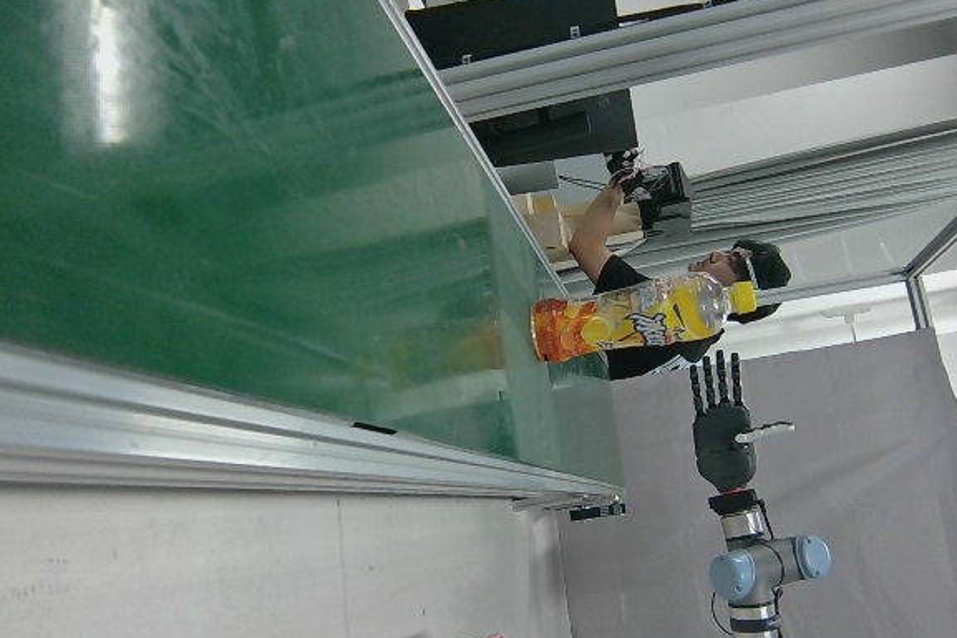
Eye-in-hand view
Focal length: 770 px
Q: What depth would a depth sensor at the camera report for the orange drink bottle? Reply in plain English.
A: The orange drink bottle sits about 78.4 cm away.
